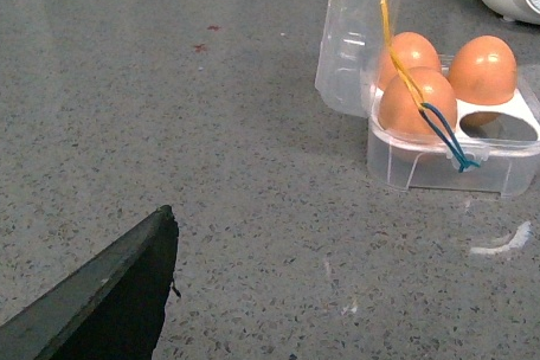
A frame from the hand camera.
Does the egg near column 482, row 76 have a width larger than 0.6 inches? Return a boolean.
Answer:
true
